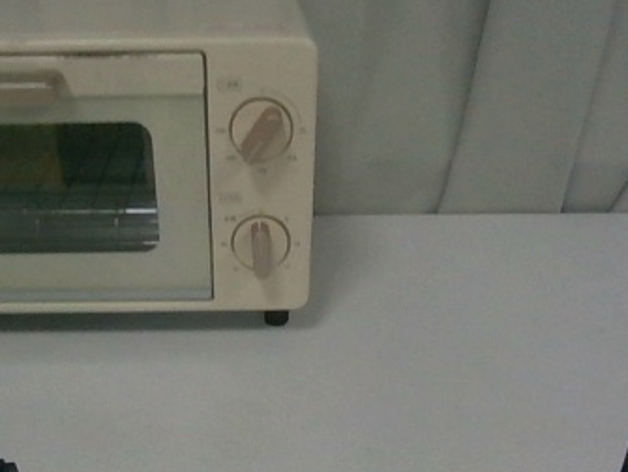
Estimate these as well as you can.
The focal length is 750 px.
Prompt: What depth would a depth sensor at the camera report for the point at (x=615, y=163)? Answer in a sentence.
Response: It's about 28.6 inches away.

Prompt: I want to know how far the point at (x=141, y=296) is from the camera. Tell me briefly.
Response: 19.9 inches or so.

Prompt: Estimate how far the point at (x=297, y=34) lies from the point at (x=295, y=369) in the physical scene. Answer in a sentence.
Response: It comes to 8.8 inches.

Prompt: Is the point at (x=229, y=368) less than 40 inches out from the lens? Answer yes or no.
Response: Yes

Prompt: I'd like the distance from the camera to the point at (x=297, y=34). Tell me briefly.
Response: 17.8 inches.

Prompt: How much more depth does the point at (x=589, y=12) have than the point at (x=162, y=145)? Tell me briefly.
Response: Around 7.2 inches, I think.

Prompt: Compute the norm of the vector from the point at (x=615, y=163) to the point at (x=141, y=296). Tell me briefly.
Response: Roughly 18.3 inches in a straight line.

